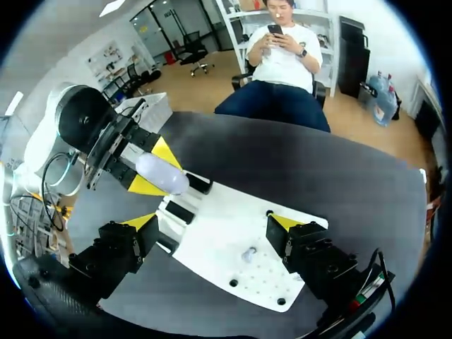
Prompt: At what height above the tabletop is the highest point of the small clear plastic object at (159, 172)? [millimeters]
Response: 164 mm

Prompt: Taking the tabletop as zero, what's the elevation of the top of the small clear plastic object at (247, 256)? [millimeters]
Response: 37 mm

